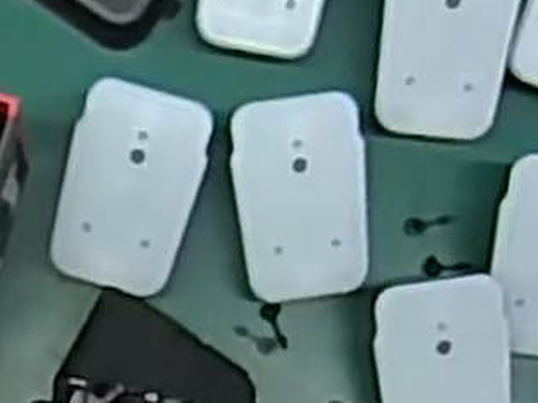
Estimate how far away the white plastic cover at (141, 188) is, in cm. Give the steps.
Edge pixels: (154, 89), (99, 287)
Real size ~ 7.2 cm
Size in the image = sqrt((154 - 99)**2 + (287 - 89)**2) = 205 px
Focal length ~ 1380 px
Distance from the camera = focal length * real size / size in the image = 1380 * 7.2 / 205 = 48.5 cm
